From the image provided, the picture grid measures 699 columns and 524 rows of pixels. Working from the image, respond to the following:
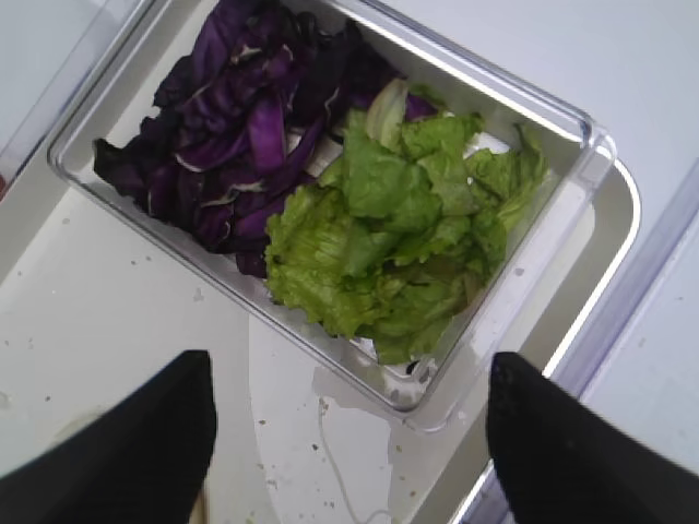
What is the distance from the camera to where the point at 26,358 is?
27.2cm

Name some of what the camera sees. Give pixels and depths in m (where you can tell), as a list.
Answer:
- clear tub [511,313]
- lettuce [393,239]: 0.227 m
- purple cabbage [235,131]: 0.259 m

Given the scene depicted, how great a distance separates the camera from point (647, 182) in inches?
9.79

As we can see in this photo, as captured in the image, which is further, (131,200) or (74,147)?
(131,200)

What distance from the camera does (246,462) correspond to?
0.825 feet

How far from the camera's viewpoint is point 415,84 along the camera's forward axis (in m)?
0.255

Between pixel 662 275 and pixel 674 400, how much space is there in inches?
2.15

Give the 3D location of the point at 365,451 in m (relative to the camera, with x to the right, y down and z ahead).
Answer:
(0.006, 0.095, 0.246)

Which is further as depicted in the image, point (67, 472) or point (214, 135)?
point (214, 135)

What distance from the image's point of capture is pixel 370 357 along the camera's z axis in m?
0.248

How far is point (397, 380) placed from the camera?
24.4 cm

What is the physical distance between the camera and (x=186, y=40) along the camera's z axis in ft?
0.937

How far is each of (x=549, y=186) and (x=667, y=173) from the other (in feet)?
0.189

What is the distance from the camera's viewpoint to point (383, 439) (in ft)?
0.806

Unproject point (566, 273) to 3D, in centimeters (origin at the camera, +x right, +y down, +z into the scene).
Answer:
(9.8, 1.3, 24.6)

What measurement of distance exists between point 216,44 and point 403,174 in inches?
4.53

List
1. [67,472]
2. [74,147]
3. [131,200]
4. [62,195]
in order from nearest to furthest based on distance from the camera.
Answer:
[67,472], [74,147], [131,200], [62,195]

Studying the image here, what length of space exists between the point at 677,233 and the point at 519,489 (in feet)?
0.630
